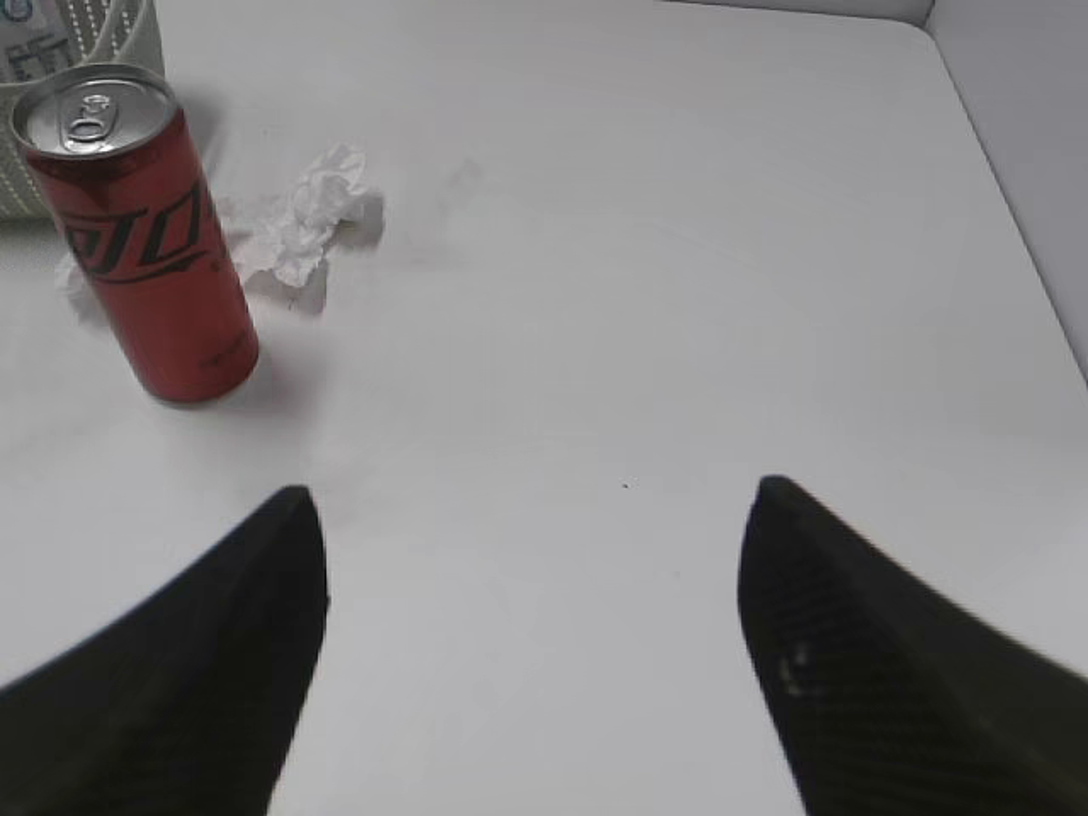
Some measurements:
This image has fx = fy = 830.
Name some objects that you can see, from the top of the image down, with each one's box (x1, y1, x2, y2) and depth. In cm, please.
red soda can: [12, 65, 258, 403]; 28.0 cm
crumpled white tissue: [56, 144, 376, 323]; 43.6 cm

